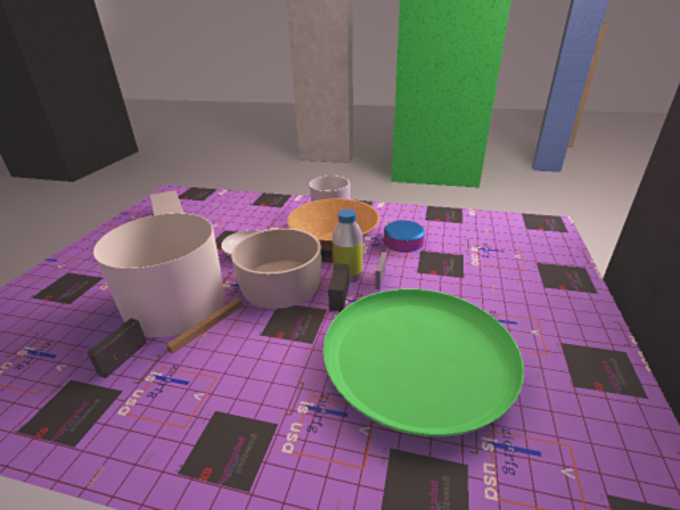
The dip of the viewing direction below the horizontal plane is 32 degrees.
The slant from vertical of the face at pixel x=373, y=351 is 90 degrees.
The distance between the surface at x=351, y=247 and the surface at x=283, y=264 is 6.2in.
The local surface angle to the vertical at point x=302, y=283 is 4 degrees.
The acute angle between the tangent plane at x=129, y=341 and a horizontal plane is 90 degrees.
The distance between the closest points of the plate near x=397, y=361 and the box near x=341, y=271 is 0.7in.
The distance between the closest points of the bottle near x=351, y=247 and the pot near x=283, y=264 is 0.9in.
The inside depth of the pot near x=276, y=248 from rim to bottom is 2.7in.
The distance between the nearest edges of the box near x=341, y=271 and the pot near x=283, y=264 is 1.0in.
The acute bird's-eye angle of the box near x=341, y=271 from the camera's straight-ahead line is 9 degrees.
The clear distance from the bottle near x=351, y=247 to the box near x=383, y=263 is 1.2in.
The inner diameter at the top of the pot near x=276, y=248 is 5.7in.
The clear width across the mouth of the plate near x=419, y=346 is 10.4in.
